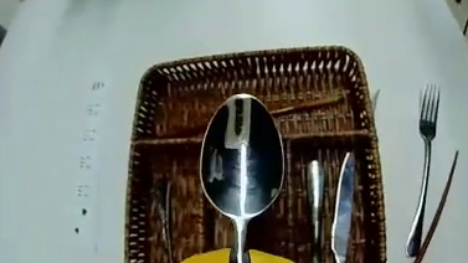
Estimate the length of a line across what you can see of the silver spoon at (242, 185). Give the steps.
Real size ~ 3.9 cm
Endpoints: (201, 185), (281, 185)
Size in the image = 281 - 201 = 80 px
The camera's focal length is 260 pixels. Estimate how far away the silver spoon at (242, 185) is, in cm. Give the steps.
Depth = focal length * real size / size in the image = 260 * 3.9 / 80 = 12.7 cm
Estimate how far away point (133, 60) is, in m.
0.38
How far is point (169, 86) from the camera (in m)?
0.34
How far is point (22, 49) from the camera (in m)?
0.51
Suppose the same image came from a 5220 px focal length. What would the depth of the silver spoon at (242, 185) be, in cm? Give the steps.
Depth = focal length * real size / size in the image = 5220 * 3.9 / 80 = 254.5 cm
